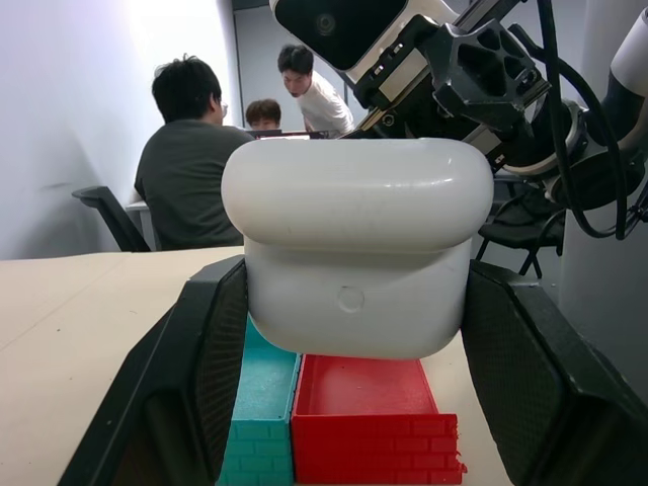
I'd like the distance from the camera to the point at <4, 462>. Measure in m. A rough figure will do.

0.24 metres

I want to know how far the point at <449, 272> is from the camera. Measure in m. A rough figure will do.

0.08 metres

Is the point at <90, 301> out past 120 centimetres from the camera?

no

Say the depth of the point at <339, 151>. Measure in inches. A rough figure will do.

3 inches

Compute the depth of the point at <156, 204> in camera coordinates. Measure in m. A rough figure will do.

1.07 metres

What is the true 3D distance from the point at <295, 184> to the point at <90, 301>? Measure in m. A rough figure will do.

0.52 metres

